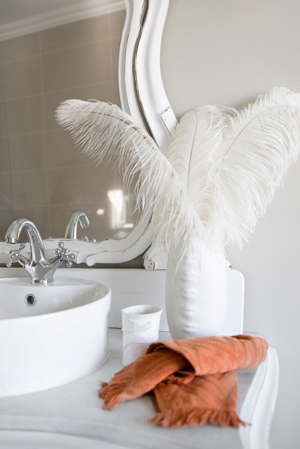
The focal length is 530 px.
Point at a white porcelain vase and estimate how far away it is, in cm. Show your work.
Position in the image: (196, 293)
Edge pixels: (191, 337), (200, 245)
Size in the image = √((200 - 191)² + (337 - 245)²) = 92 px
Real size ≈ 17.1 cm
Distance from the camera = focal length · real size / size in the image = 530 · 17.1 / 92 = 98.5 cm
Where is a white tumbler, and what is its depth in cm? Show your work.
Position in the image: (139, 330)
Edge pixels: (124, 366), (148, 305)
Size in the image = √((148 - 124)² + (366 - 305)²) = 66 px
Real size ≈ 11.3 cm
Distance from the camera = focal length · real size / size in the image = 530 · 11.3 / 66 = 90.7 cm
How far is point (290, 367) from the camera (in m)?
1.129
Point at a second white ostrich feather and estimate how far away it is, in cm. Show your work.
Position in the image: (133, 158)
Edge pixels: (76, 99), (199, 238)
Size in the image = √((199 - 76)² + (238 - 99)²) = 186 px
Real size ≈ 35.3 cm
Distance from the camera = focal length · real size / size in the image = 530 · 35.3 / 186 = 100.6 cm
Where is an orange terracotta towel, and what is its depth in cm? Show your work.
Position in the image: (189, 379)
Edge pixels: (99, 396), (264, 358)
Size in the image = √((264 - 99)² + (396 - 358)²) = 169 px
Real size ≈ 26.2 cm
Distance from the camera = focal length · real size / size in the image = 530 · 26.2 / 169 = 82.2 cm
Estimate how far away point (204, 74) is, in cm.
117.3
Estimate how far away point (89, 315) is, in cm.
92.0
